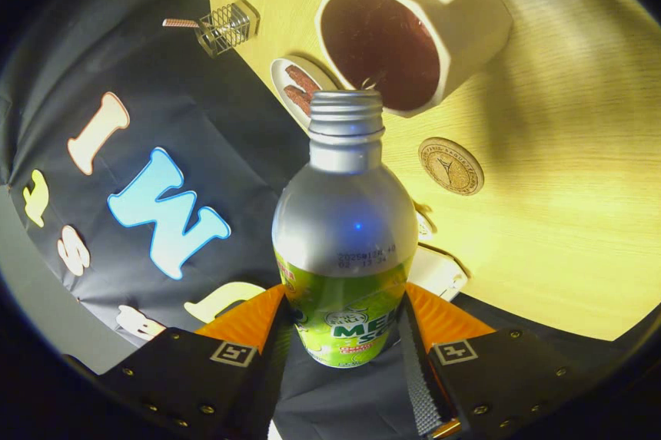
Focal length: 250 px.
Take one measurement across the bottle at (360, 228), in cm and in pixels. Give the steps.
Actual size ≈ 5.7 cm
Endpoints: (272, 228), (416, 228)
Apparent size = 416 − 272 = 144 px
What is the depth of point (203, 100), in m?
0.589
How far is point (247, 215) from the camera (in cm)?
65.6
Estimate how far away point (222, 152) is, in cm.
62.2
